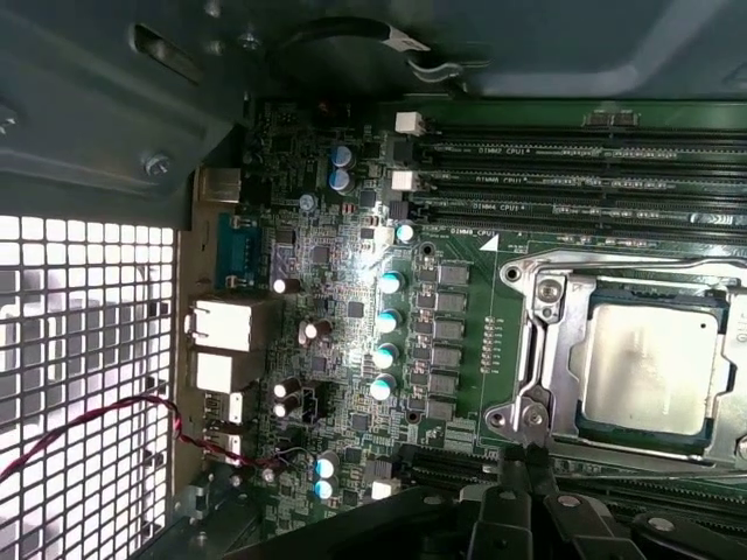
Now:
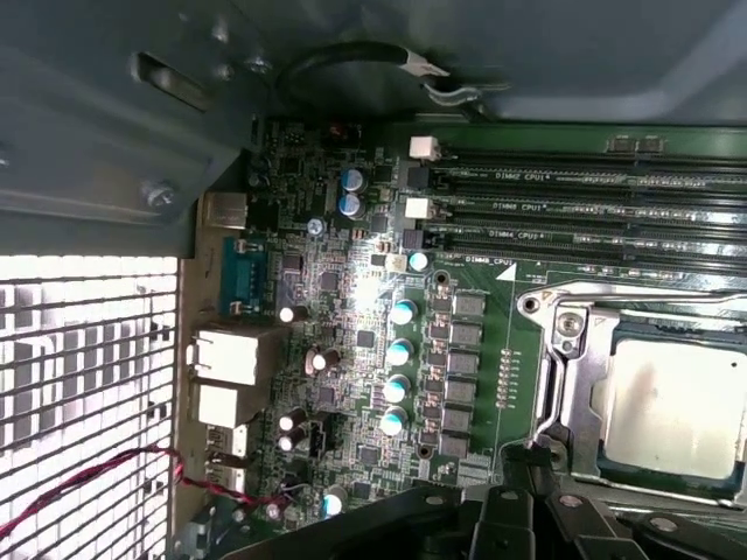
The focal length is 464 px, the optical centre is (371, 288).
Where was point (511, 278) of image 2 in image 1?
[494, 248]
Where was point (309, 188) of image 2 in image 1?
[301, 165]
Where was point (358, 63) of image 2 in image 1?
[344, 39]
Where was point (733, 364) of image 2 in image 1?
[702, 325]
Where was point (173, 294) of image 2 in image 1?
[170, 264]
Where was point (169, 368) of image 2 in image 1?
[168, 335]
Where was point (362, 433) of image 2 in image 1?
[353, 400]
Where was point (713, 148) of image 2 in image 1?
[684, 121]
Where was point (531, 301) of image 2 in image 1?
[513, 270]
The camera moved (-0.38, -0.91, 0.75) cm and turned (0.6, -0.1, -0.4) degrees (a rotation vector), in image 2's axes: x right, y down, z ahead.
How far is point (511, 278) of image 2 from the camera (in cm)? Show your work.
Match in image 1: (494, 248)
Lens distortion: small
With the camera's turn undone = (494, 248) rotated by (-0.6, 0.1, 0.4) degrees = (495, 254)
Shift in y = 254 − 278 = -24 px
Pixels from centre = 254 − 288 = -34 px
Depth = (focal length × move down − pixels from centre × move ahead) ÷ shift = (464 × (-0.91) − (-34) × 0.75) ÷ (-24) = (-422.24 − (-25.5)) ÷ (-24) = -396.74 ÷ (-24) = 16.5 cm
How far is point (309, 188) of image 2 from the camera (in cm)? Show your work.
Match in image 1: (301, 165)
Lens distortion: small
With the camera's turn undone = (301, 165) rotated by (-0.6, 0.1, 0.4) degrees = (303, 170)
Shift in y = 170 − 188 = -18 px
Pixels from centre = 170 − 288 = -118 px
Depth = (focal length × move down − pixels from centre × move ahead) ÷ shift = (464 × (-0.91) − (-118) × 0.75) ÷ (-18) = (-422.24 − (-88.5)) ÷ (-18) = -333.74 ÷ (-18) = 18.5 cm
